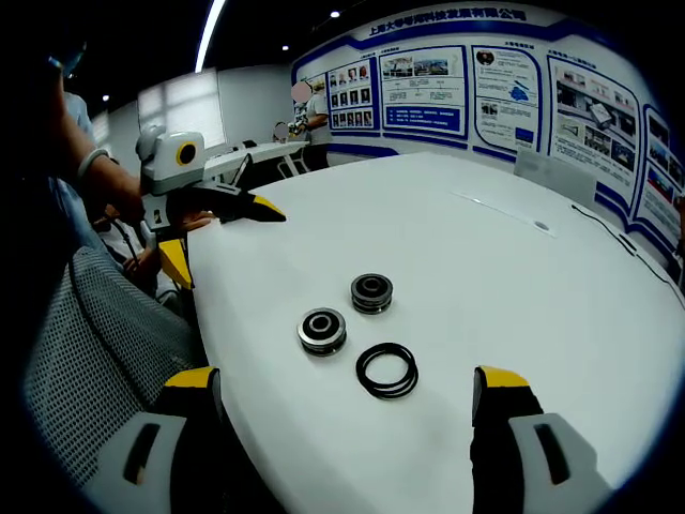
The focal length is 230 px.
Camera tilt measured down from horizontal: 34°
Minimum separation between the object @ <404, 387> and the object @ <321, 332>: 1.8 centimetres
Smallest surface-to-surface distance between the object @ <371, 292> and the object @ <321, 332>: 2.6 centimetres
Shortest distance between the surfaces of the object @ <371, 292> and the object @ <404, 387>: 3.9 centimetres
